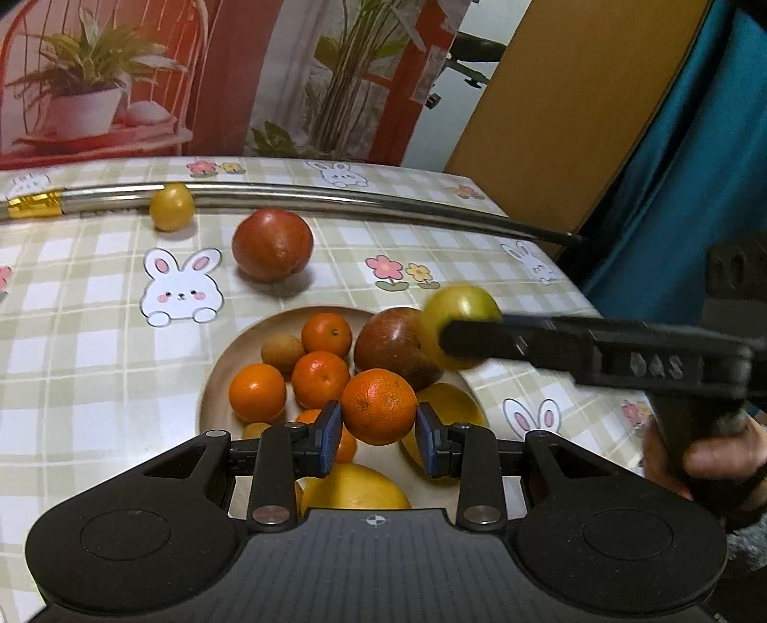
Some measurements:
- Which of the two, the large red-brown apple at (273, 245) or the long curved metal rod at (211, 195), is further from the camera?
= long curved metal rod
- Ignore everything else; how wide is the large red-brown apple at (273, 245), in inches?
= 2.7
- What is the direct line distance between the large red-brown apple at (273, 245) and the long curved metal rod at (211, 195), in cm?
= 12.8
